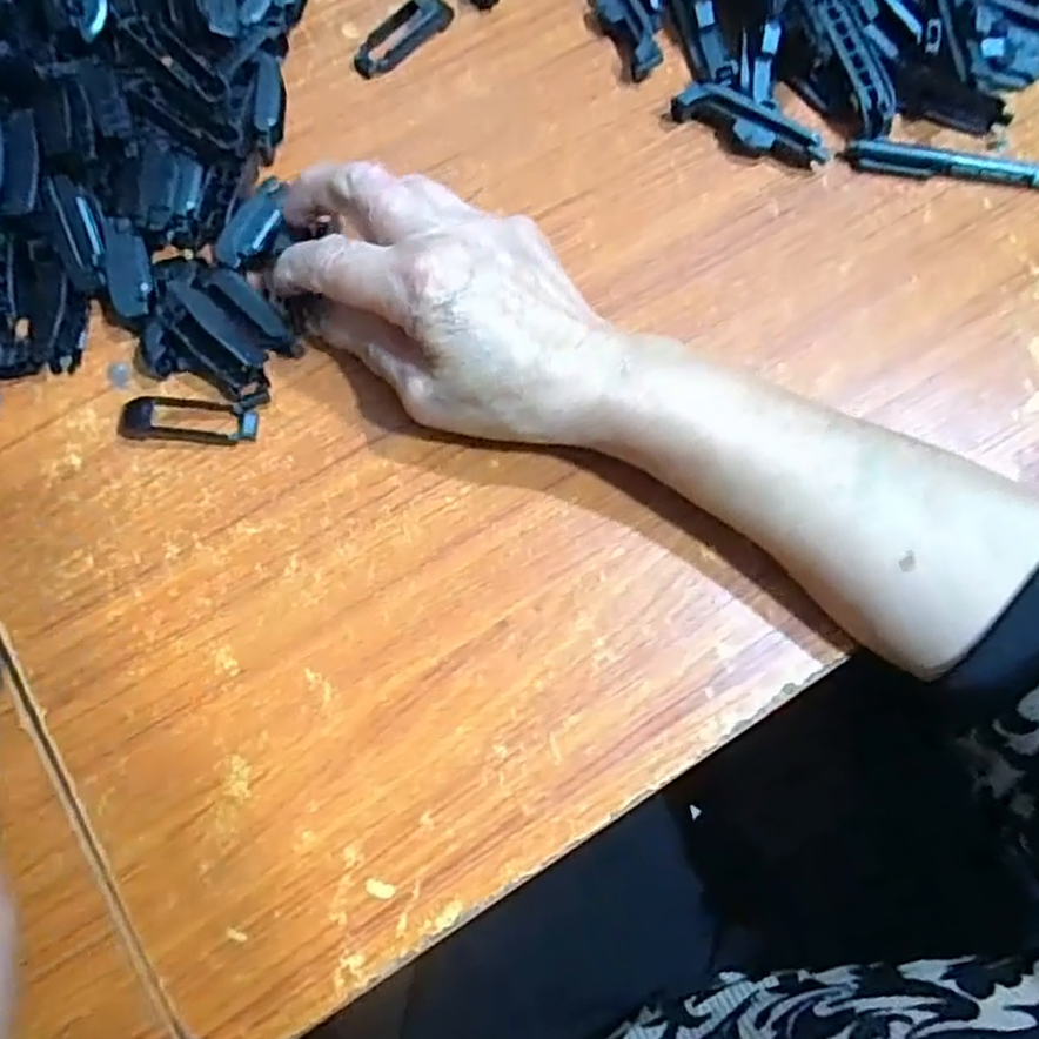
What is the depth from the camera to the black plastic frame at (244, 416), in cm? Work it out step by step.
Opposite edges: (119, 415), (258, 425)
Physical span parallel to the image plane ≈ 5.9 cm
Apparent span = sqrt((258 - 119)^2 + (425 - 415)^2) = 139 px
Focal length ≈ 830 px
Distance from the camera = focal length * physical span / apparent span = 830 * 5.9 / 139 = 35.2 cm
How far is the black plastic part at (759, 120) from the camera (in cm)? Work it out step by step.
Opposite edges: (676, 95), (829, 160)
Physical span parallel to the image plane ≈ 7.8 cm
Apparent span = sqrt((829 - 676)^2 + (160 - 95)^2) = 166 px
Distance from the camera = focal length * physical span / apparent span = 830 * 7.8 / 166 = 39.0 cm
